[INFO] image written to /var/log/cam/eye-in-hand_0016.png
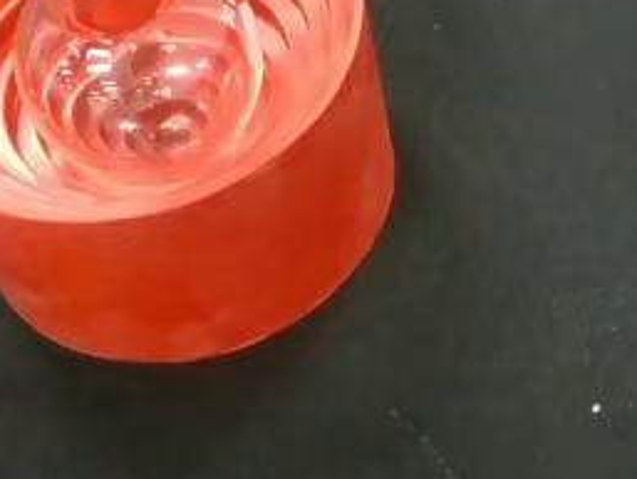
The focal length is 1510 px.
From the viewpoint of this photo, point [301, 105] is 0.282 metres away.
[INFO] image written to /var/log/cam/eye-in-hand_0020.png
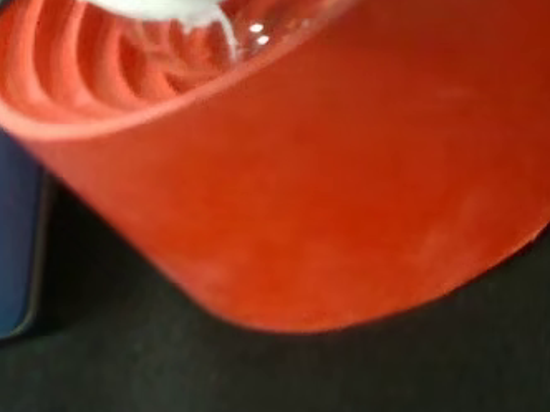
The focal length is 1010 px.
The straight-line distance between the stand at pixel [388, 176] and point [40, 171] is 0.085 metres.
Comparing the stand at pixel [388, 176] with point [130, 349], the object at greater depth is point [130, 349].
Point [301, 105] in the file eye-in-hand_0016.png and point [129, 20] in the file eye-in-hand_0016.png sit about 0.035 metres from each other.
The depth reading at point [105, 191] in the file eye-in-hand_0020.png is 0.132 metres.
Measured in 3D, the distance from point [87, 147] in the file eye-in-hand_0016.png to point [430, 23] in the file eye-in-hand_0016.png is 0.093 metres.
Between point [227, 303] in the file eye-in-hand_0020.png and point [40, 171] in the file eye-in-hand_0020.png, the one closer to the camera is point [227, 303] in the file eye-in-hand_0020.png.
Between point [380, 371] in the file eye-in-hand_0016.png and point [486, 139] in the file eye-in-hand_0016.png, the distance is 0.060 metres.
